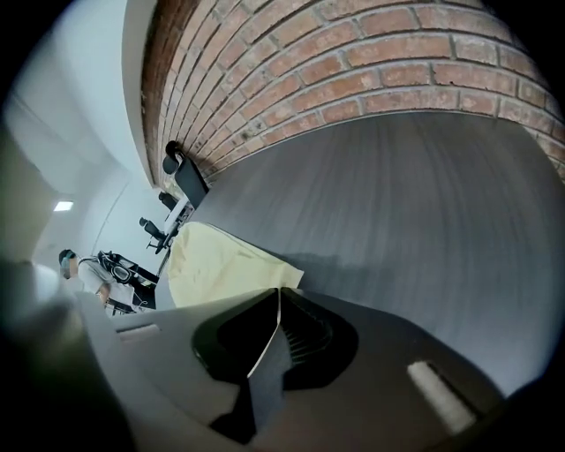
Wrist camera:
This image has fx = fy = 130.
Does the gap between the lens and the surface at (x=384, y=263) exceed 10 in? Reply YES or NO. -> NO
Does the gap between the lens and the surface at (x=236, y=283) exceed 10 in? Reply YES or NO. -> NO
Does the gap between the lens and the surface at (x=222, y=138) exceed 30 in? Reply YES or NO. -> NO
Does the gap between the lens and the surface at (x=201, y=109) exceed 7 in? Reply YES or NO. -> YES
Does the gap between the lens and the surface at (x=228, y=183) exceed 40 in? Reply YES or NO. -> NO
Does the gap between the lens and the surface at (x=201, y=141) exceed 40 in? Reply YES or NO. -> NO
